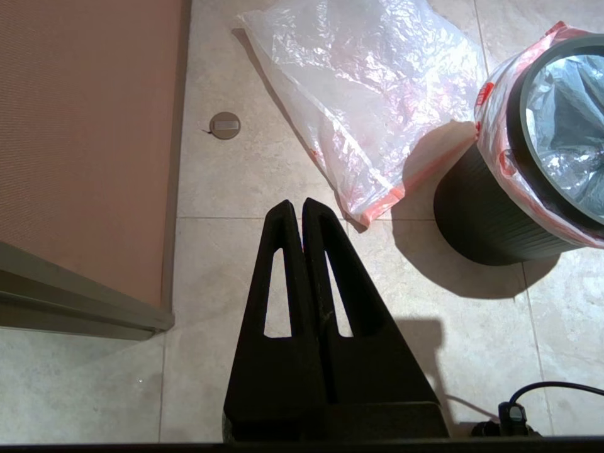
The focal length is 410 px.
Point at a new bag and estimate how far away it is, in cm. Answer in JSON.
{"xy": [369, 94], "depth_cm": 77.8}
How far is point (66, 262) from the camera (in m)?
0.296
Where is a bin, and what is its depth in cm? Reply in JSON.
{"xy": [479, 218], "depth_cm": 62.1}
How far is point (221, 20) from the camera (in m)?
0.866
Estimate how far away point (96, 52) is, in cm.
34.4
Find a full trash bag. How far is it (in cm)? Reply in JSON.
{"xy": [582, 158], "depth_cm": 59.5}
